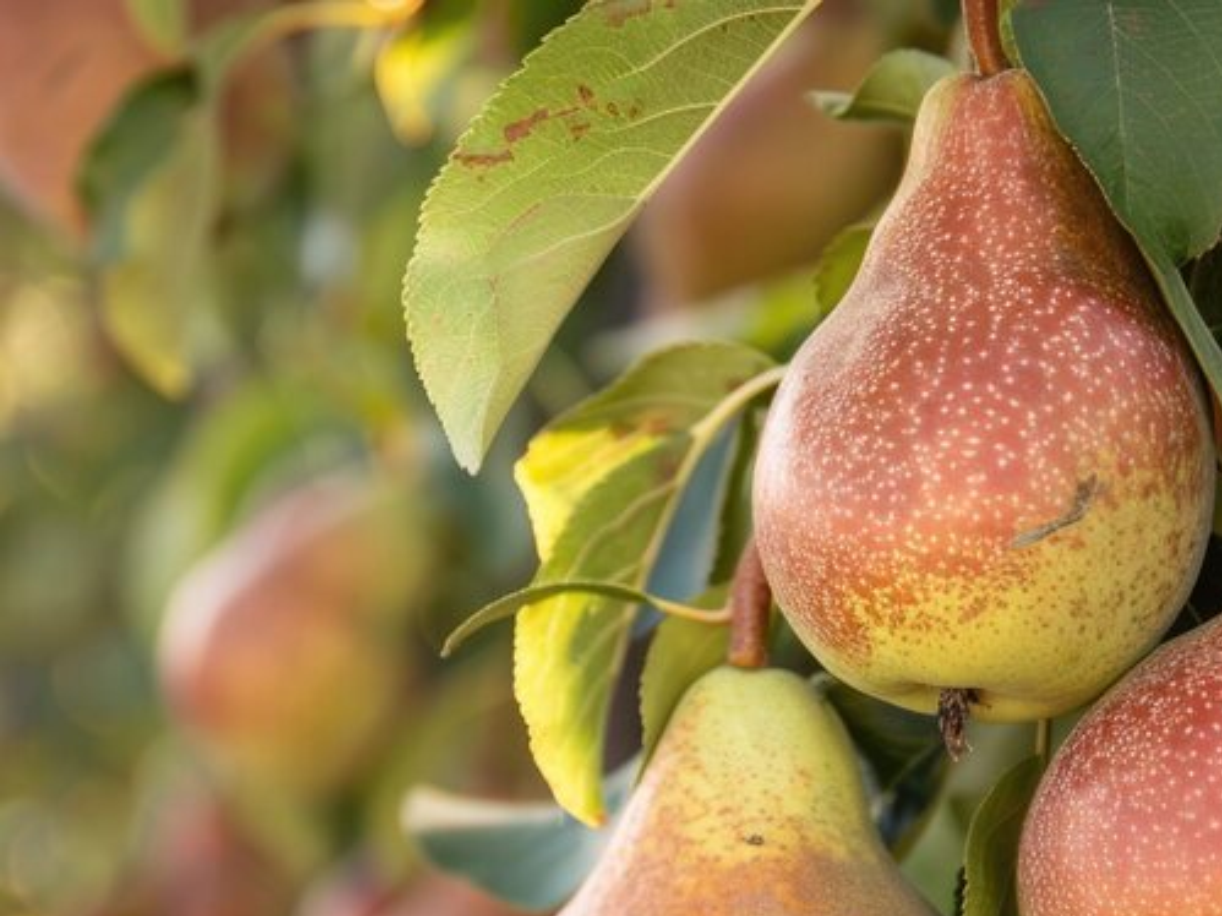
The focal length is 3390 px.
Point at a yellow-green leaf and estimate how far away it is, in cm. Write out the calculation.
Location: (608, 540)
Edge pixels: (539, 770), (672, 349)
Size in pixels = √((672 - 539)² + (770 - 349)²) = 442 px
True size ≈ 7.2 cm
Distance from the camera = focal length · true size / size in pixels = 3390 · 7.2 / 442 = 55.2 cm
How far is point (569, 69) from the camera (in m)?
0.479
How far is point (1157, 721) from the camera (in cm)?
44.8
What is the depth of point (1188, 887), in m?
0.438
